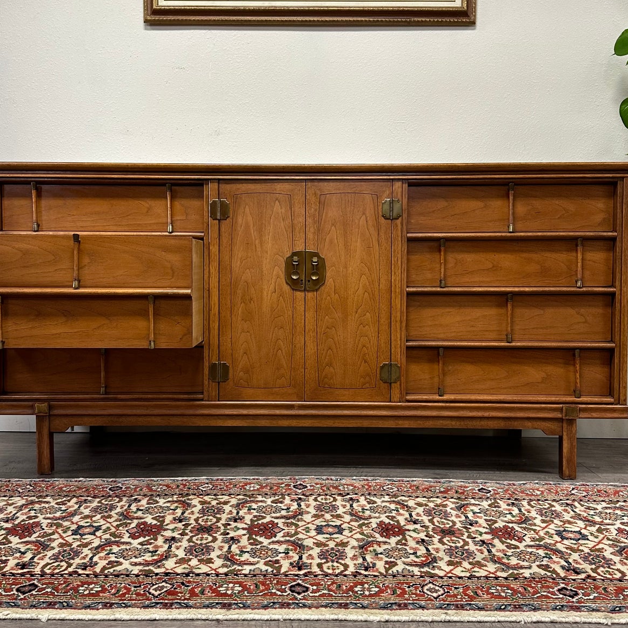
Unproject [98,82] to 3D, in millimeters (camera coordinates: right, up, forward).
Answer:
(-854, 917, 2101)

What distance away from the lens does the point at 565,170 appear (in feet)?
5.30

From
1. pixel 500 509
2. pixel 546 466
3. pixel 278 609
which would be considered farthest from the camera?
pixel 546 466

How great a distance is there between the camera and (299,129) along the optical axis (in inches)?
83.7

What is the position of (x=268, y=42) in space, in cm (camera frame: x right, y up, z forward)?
(-18, 107, 211)

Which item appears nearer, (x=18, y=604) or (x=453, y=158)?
(x=18, y=604)

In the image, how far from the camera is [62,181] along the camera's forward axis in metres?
1.60

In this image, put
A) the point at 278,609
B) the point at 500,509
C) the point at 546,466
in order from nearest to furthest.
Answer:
the point at 278,609
the point at 500,509
the point at 546,466

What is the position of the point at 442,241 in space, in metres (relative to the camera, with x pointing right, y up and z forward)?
(0.39, 0.22, 1.66)

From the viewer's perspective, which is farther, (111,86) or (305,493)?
(111,86)

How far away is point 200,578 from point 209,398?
0.63m

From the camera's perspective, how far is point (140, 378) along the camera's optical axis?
1.67 meters

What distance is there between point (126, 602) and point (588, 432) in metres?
1.86

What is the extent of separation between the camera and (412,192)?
1.66 meters

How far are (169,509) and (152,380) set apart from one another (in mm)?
419

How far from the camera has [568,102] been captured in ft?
7.01

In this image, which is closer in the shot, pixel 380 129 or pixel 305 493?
pixel 305 493

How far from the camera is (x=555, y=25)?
6.96 ft

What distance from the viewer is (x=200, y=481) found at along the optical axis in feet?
5.34

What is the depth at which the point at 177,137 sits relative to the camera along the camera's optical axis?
2.12 meters

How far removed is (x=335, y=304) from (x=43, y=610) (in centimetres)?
104

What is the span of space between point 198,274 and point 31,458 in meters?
0.91

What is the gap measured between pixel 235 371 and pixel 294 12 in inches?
56.2
